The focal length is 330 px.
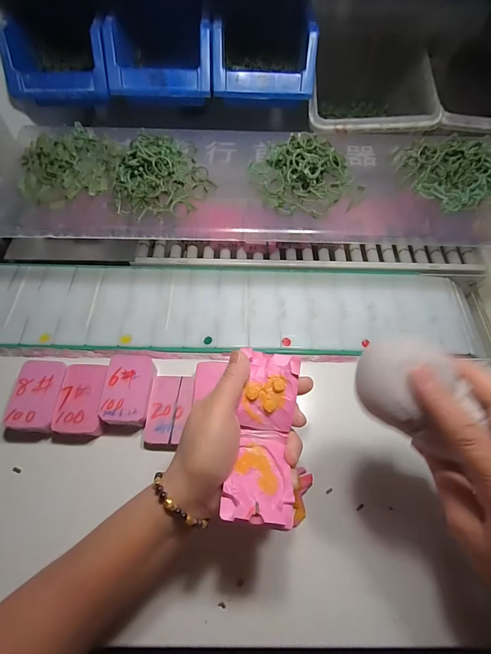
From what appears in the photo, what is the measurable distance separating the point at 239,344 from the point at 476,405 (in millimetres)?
239

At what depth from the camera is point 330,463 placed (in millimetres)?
339

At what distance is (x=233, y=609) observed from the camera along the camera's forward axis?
0.286 meters

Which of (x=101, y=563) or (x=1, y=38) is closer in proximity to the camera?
(x=101, y=563)

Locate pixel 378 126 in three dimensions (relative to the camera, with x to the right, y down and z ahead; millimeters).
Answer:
(166, -250, 411)

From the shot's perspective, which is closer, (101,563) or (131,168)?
(101,563)

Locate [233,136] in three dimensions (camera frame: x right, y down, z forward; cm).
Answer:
(-1.5, -24.4, 42.4)

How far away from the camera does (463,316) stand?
1.397 ft

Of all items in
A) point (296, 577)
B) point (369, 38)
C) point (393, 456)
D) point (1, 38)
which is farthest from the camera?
point (369, 38)

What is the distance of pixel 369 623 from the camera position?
0.284 m

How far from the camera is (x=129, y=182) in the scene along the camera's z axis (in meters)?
0.363

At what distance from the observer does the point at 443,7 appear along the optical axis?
1.560 ft

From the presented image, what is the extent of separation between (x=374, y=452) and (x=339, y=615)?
0.463 ft

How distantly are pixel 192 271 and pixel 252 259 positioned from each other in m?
0.089

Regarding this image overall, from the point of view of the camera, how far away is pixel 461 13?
47.8 cm

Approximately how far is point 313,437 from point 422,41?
2.001 feet

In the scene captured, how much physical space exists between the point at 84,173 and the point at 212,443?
0.333 metres

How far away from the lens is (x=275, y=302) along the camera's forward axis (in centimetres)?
42.3

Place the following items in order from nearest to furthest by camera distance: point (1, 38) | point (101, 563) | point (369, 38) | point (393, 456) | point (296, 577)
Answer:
point (101, 563)
point (296, 577)
point (393, 456)
point (1, 38)
point (369, 38)

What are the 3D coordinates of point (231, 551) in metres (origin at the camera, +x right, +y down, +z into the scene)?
(-0.013, 0.205, 0.302)

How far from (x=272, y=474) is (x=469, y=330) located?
32.4 cm

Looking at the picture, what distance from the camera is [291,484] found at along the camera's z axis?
10.06 inches

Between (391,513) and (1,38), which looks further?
(1,38)
